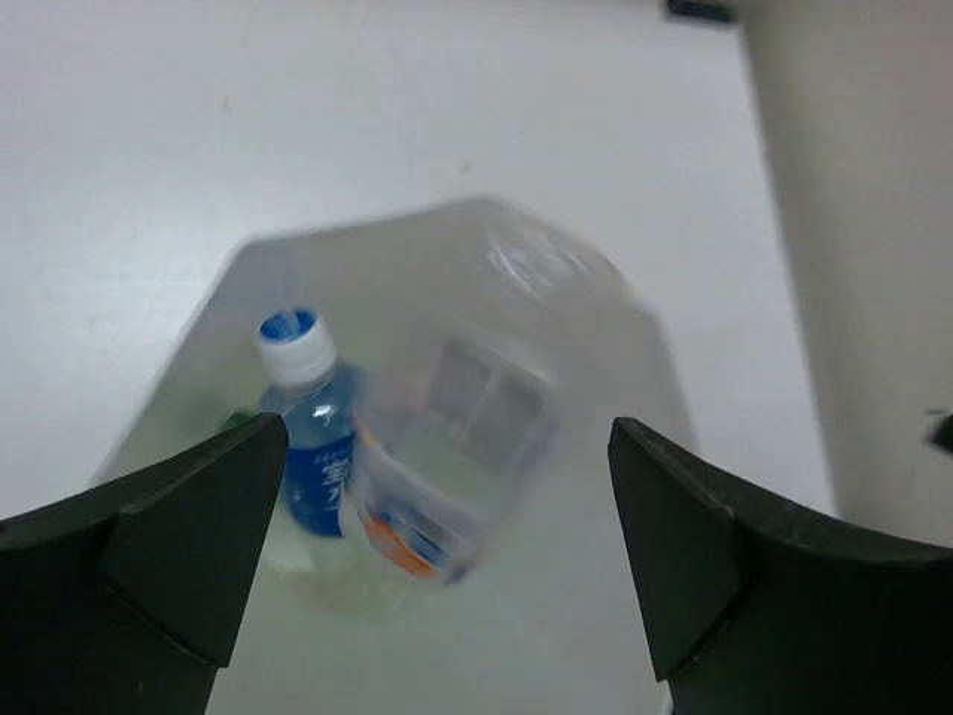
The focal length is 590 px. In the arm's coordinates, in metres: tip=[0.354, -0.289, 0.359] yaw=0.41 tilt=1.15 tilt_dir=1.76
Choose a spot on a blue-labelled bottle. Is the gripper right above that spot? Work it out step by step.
Blue-labelled bottle: pixel (313, 388)
Spot straight below the gripper: (321, 455)
Offset right in the image: about -0.008 m
Offset up in the image: about 0.030 m
Image right, in the arm's axes = (cos(yaw), sin(yaw)) = (cos(0.41), sin(0.41)) = (0.917, 0.399)
Image up, in the arm's axes = (-sin(yaw), cos(yaw)) = (-0.399, 0.917)
Move = offset right * image right + offset up * image up = -0.008 * (0.917, 0.399) + 0.030 * (-0.399, 0.917) = (-0.019, 0.024) m
Target = tip + move = (0.354, -0.289) + (-0.019, 0.024) = (0.335, -0.265) m
Length of the move = sqrt((-0.019)^2 + 0.024^2) = 0.031 m
Lined up (within 0.02 m)? 0.031 >= 0.02, so no
